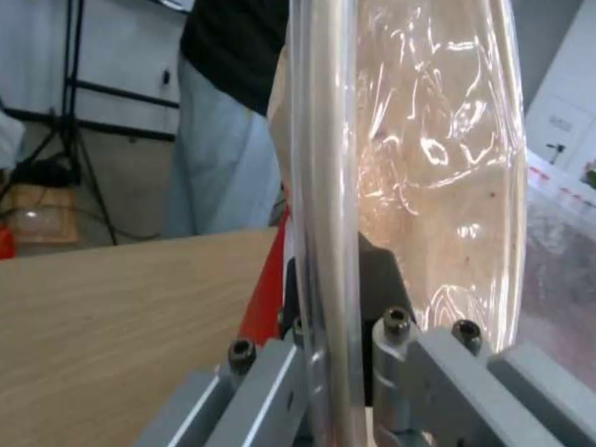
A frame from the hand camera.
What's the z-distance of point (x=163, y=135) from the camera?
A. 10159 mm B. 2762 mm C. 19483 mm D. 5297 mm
B
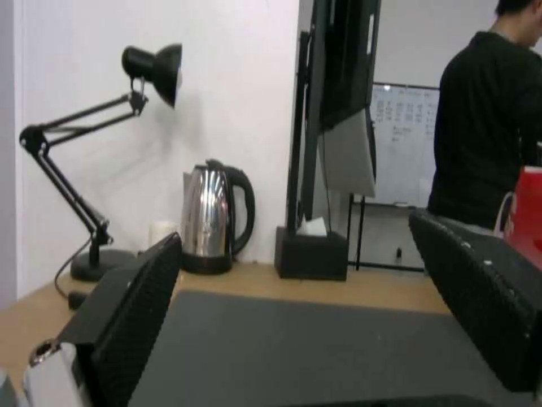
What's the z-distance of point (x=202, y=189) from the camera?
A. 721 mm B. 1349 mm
A
